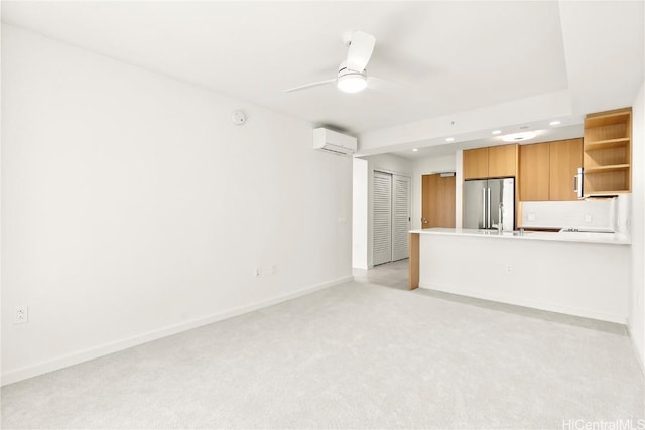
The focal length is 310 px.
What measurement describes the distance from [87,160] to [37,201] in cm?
44

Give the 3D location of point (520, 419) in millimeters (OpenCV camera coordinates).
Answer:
(1097, 1134, 1718)

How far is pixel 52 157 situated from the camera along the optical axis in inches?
90.3

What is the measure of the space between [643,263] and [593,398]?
116 cm

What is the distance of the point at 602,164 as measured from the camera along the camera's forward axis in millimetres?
3510

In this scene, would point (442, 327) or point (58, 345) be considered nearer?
point (58, 345)

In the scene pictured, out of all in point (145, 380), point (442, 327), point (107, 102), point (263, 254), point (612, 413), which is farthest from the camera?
point (263, 254)

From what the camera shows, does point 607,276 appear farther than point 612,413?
Yes

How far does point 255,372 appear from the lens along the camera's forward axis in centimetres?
224

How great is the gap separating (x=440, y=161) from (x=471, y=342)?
5067mm

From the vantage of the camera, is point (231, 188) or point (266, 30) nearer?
point (266, 30)

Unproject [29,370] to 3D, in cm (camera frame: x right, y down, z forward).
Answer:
(-207, 110, 219)

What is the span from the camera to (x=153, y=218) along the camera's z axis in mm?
2834

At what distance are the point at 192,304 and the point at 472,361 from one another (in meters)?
2.57

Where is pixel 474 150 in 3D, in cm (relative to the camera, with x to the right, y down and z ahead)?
(290, -124, 594)

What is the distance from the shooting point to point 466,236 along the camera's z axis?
4336 mm

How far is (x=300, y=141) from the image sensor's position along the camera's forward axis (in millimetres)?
4250

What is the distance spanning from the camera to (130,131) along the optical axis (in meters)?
2.67

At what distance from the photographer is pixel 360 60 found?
2189 millimetres

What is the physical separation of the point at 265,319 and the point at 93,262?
1667 mm

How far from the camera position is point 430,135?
13.6 feet

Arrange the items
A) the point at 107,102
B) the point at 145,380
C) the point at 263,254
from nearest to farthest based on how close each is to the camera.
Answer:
the point at 145,380 < the point at 107,102 < the point at 263,254

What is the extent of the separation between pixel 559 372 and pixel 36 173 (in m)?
4.00
